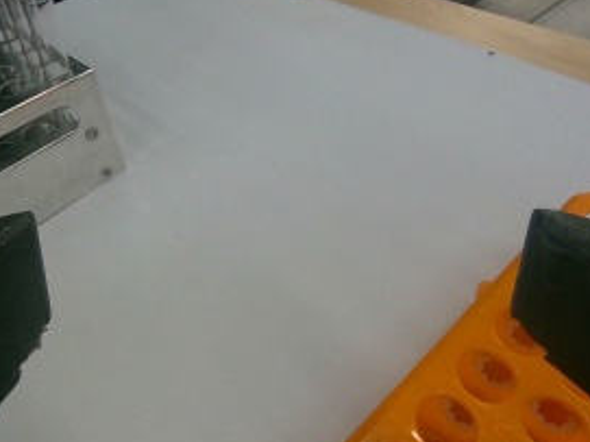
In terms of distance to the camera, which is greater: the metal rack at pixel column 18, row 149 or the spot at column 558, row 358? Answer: The metal rack at pixel column 18, row 149
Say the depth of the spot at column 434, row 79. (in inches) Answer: 14.3 in
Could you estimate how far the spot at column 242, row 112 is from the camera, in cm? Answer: 34.6 cm
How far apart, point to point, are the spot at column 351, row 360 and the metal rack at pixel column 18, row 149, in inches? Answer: 8.2 in
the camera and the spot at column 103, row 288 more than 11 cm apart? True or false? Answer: True
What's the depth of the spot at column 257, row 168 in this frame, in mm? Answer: 304 mm
